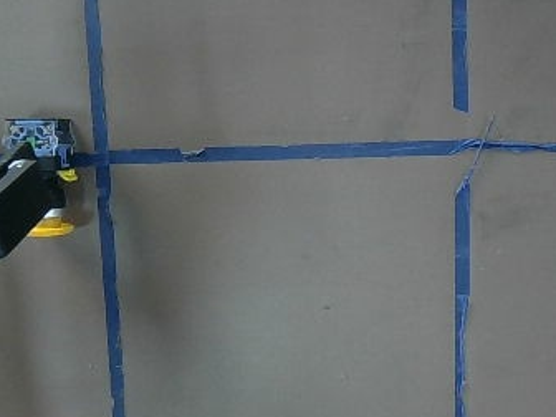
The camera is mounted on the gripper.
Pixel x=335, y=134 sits 51 centimetres from the camera.
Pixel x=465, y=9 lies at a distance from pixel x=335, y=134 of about 12 centimetres.
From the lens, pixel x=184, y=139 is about 52 centimetres away.
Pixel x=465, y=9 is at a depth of 49 centimetres.
